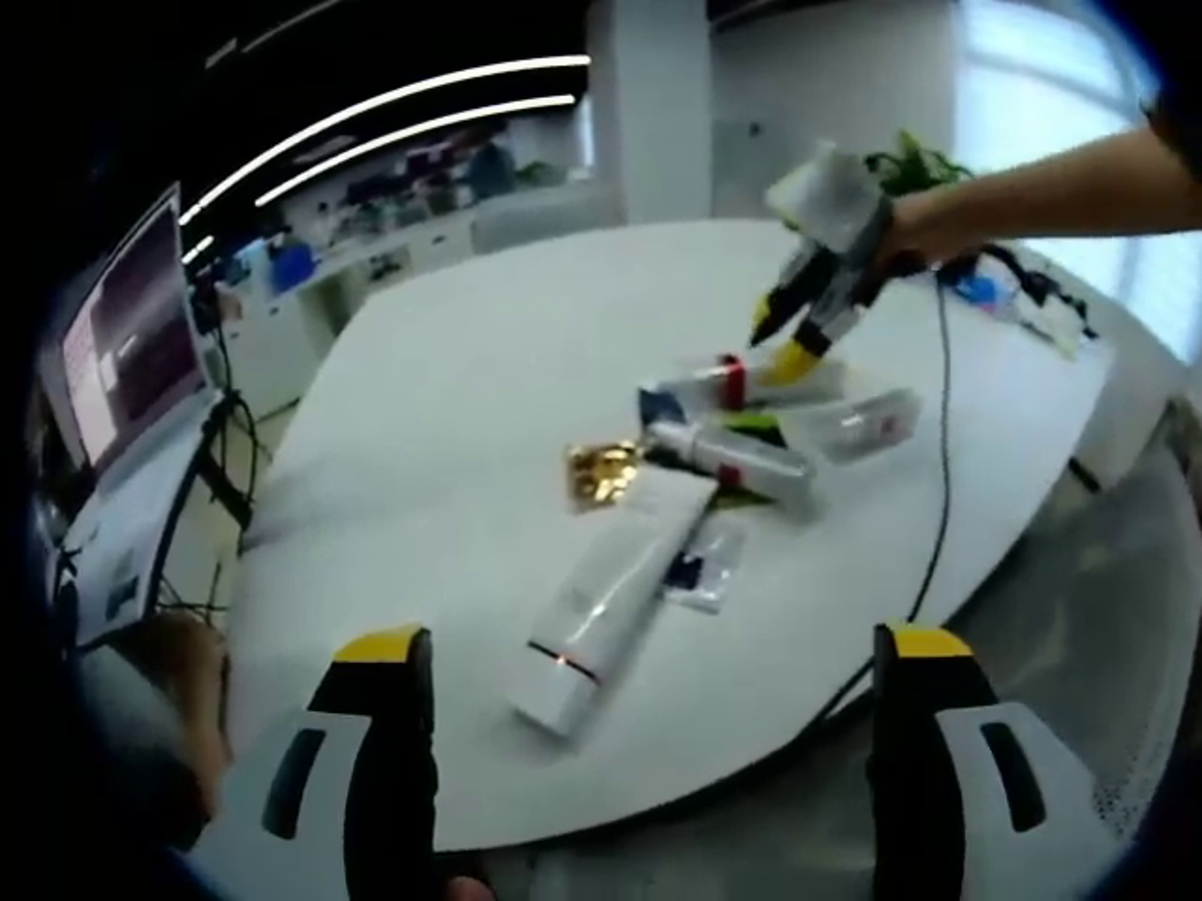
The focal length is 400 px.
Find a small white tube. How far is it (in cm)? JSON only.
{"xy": [583, 633], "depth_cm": 18.4}
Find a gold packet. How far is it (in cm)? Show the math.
Pixel: (603, 470)
Edge pixels: (567, 479), (636, 473)
Apparent size = sqrt((636 - 567)**2 + (479 - 473)**2) = 69 px
Physical size ~ 5.3 cm
Distance from the camera = focal length * physical size / apparent size = 400 * 5.3 / 69 = 30.7 cm
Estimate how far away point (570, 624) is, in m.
0.188
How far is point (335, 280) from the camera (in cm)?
216.5
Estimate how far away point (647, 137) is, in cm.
201.3
